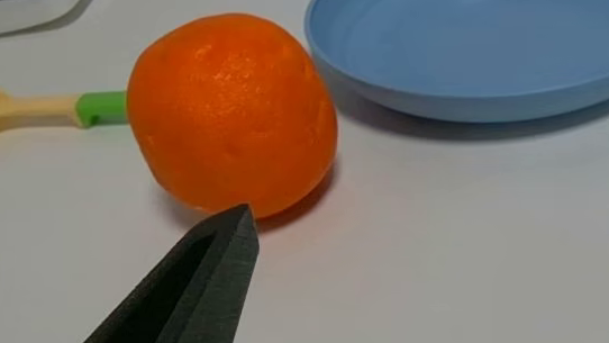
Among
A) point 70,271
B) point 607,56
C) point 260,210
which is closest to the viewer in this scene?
point 260,210

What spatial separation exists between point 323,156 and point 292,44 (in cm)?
4.2

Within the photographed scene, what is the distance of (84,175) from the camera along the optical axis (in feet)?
1.21

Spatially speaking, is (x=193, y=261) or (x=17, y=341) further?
(x=17, y=341)

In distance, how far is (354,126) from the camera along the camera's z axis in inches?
13.68

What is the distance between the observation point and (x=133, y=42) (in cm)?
48.0

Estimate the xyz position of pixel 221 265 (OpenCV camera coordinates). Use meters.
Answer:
(-0.011, 0.014, 0.109)

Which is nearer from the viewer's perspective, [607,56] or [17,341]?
[17,341]

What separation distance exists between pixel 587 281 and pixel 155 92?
0.16 meters

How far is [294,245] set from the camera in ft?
0.95

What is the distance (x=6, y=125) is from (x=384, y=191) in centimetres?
22.0

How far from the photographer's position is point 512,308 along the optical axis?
9.23 inches

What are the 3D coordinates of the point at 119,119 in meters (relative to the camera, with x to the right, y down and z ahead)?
(-0.089, -0.024, 0.402)

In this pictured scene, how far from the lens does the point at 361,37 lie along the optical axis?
395mm

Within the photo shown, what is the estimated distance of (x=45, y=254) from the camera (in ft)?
1.07

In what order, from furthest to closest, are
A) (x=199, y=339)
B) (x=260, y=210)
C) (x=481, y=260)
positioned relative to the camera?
(x=260, y=210) > (x=481, y=260) > (x=199, y=339)

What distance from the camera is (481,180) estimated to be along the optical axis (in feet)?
0.96

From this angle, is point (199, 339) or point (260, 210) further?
point (260, 210)

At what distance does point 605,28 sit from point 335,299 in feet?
0.68

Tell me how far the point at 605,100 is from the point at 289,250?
0.16 m

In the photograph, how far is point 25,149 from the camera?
402mm

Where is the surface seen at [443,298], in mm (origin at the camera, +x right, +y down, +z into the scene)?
(48, 44, 247)

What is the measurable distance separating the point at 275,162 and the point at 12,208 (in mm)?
148
